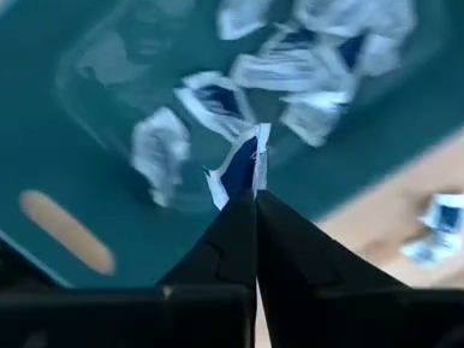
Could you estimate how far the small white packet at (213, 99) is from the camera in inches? 7.6 inches.
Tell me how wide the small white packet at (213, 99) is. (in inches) 1.0 inches.
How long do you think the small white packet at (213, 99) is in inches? 1.5 inches.
